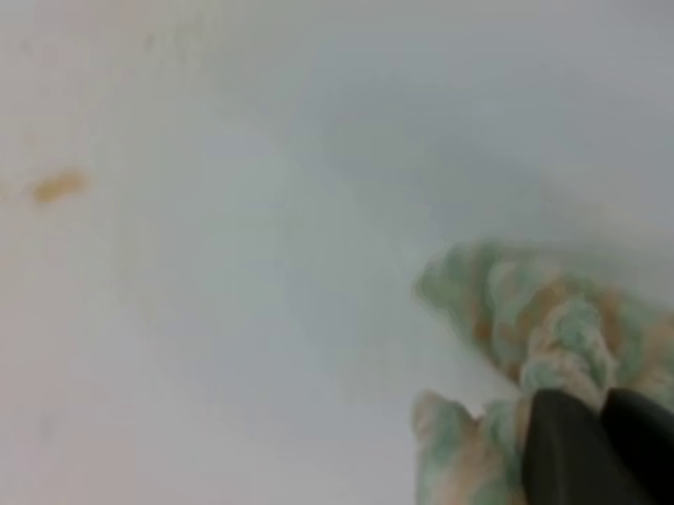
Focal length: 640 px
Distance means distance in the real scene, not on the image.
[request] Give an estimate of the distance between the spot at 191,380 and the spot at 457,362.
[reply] 9.7 centimeters
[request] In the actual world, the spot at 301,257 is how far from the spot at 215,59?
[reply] 10.2 centimeters
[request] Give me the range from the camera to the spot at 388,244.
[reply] 25.7 centimeters
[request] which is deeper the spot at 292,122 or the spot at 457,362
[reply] the spot at 292,122
